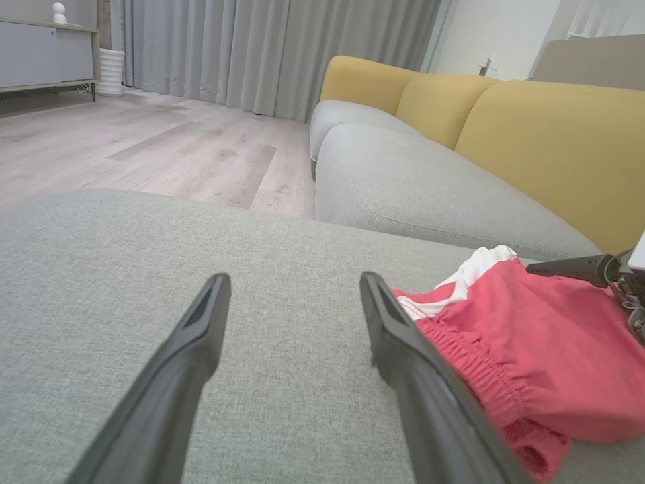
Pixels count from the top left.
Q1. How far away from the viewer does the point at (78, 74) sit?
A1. 2.11 meters

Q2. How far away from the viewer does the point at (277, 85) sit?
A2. 3.36 meters

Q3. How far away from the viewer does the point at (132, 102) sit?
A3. 2.62 meters

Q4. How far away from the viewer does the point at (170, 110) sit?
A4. 2.67 meters

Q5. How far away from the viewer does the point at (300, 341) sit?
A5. 0.22 meters

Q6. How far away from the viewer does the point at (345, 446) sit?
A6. 0.17 meters

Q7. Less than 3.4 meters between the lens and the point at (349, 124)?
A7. yes

